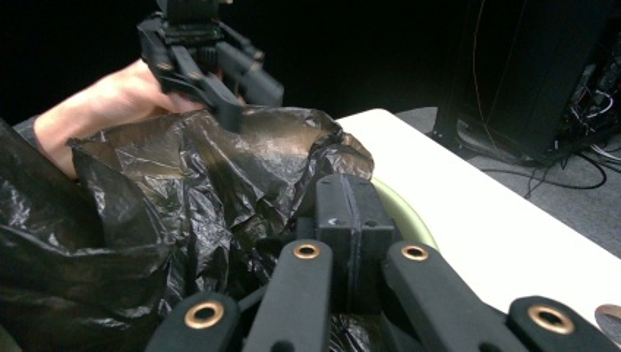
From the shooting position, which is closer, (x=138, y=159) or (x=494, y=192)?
(x=138, y=159)

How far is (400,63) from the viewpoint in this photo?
1424 mm

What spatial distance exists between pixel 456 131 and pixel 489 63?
0.349 meters

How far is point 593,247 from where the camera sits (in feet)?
1.313

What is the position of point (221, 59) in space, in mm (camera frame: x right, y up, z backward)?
(-74, 98, -267)

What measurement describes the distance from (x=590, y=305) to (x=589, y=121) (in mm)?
1567

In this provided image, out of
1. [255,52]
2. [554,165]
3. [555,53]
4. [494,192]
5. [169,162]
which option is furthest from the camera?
[554,165]

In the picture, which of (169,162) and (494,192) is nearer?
(169,162)

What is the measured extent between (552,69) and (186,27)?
1497 mm

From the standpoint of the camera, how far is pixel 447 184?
513 millimetres

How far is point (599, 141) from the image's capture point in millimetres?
1580

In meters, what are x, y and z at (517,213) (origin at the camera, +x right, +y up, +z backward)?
(0.298, -0.054, -0.454)

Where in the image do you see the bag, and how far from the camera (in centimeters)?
[204,182], 18.8 centimeters

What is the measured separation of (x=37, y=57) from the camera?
3.102ft

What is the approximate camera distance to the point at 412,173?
53.9 centimetres

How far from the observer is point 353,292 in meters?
0.080

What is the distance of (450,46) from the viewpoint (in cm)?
141.2

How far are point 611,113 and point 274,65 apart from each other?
1.603 metres
